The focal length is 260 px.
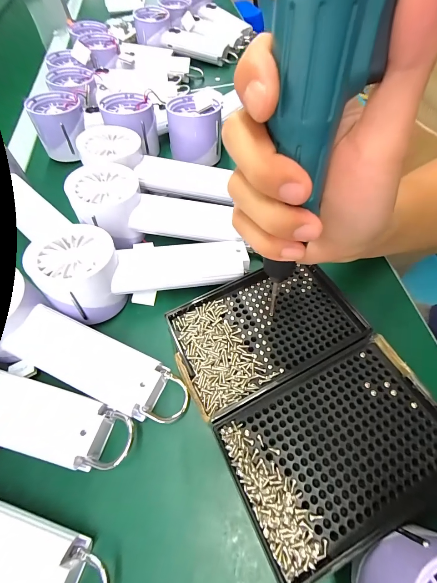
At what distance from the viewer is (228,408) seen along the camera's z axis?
0.18 metres

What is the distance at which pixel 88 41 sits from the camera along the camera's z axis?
0.43m

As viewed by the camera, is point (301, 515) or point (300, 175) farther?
point (301, 515)

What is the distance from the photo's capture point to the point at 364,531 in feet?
0.49

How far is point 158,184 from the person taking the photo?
28.6cm

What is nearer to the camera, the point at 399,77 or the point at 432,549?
the point at 399,77

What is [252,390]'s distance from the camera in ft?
0.62

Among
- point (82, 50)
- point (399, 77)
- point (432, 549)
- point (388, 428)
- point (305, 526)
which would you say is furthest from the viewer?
point (82, 50)

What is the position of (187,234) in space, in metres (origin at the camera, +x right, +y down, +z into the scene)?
(-0.030, -0.056, 0.258)

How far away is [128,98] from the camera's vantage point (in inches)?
13.07

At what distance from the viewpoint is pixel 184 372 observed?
188 mm

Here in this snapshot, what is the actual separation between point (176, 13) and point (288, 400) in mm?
659

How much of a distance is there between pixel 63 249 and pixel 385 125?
0.722 feet

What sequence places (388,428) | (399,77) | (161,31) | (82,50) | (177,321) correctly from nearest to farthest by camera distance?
(399,77)
(388,428)
(177,321)
(82,50)
(161,31)

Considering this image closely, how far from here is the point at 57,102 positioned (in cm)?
34.1

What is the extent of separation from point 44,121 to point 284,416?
41.0cm

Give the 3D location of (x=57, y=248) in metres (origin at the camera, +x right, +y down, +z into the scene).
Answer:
(-0.128, -0.034, 0.211)

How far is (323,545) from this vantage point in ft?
0.48

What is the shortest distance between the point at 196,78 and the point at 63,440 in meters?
0.54

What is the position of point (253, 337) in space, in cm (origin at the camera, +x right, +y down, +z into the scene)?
(2.8, 3.6, 21.1)

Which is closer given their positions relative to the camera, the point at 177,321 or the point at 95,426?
the point at 95,426

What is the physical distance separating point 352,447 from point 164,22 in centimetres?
65.6

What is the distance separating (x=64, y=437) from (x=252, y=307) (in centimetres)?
16.1
